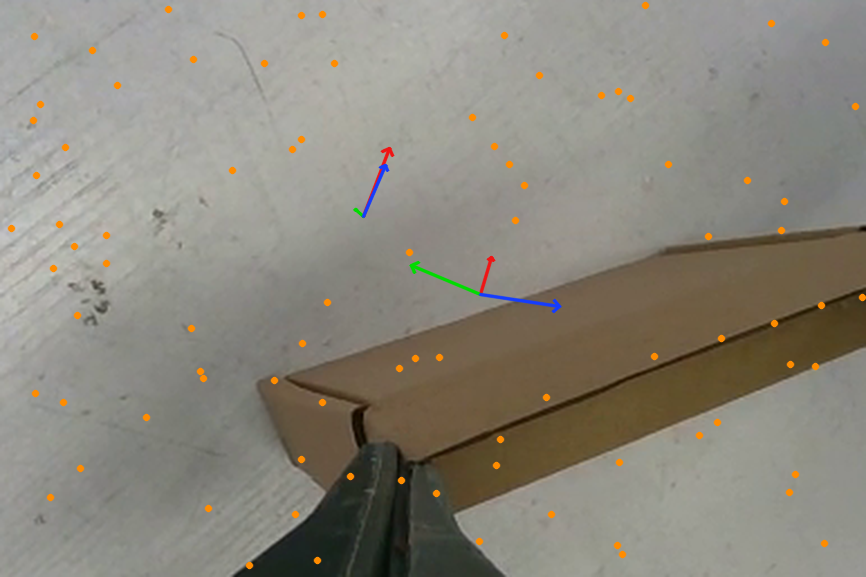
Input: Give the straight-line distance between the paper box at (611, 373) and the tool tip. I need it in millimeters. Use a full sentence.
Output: Measured from the fingertips, the paper box at (611, 373) is 48 mm away.
